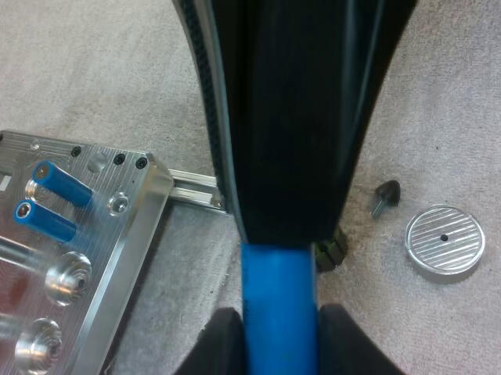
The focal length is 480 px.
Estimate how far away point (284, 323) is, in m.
0.09
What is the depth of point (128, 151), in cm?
38.2
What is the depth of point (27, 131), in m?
0.51
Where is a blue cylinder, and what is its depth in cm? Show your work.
Pixel: (48, 175)
Edge pixels: (35, 167), (90, 199)
Size in the image = √((90 − 35)² + (199 − 167)²) = 64 px
Physical size ≈ 4.7 cm
Distance = focal length × physical size / size in the image = 480 × 4.7 / 64 = 35.2 cm
